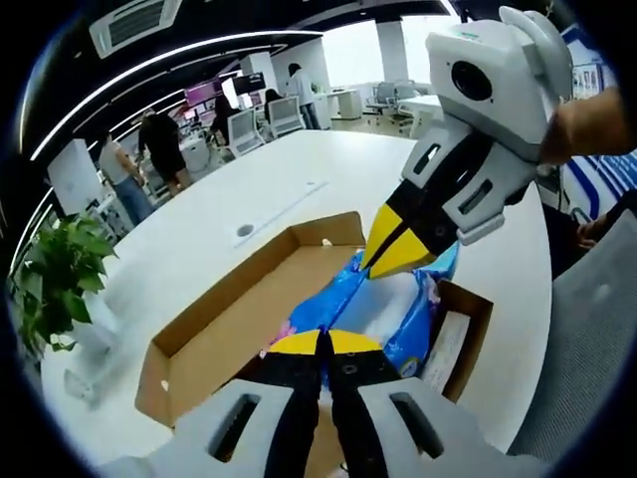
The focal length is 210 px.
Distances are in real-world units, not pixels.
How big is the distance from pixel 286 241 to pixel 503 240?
0.41 metres

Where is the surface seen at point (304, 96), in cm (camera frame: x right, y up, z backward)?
(-37.9, 239.4, -296.9)

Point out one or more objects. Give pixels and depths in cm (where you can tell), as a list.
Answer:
- round white table (299, 169): 64.3 cm
- potted green plant (56, 279)
- open brown cardboard shoe box (214, 324): 25.4 cm
- soft blue plastic package (402, 315): 13.3 cm
- grey chair (596, 339)

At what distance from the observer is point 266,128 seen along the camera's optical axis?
2763 mm

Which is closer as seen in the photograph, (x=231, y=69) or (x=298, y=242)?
(x=298, y=242)

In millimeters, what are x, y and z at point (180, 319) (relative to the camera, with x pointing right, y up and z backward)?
(-210, -117, -234)

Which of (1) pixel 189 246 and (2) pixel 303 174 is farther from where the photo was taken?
(2) pixel 303 174

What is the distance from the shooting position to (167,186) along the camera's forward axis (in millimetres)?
2071

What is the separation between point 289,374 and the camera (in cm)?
6.3

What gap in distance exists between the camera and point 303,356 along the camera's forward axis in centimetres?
7.7

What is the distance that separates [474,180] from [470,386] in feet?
0.76

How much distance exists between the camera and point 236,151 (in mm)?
2090

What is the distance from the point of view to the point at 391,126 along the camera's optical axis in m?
3.55

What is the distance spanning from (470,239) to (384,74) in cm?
542.4

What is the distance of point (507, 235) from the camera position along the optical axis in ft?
0.99

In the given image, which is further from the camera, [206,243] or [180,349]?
[206,243]

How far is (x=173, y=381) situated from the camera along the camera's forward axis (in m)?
0.16

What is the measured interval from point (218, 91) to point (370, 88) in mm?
3555
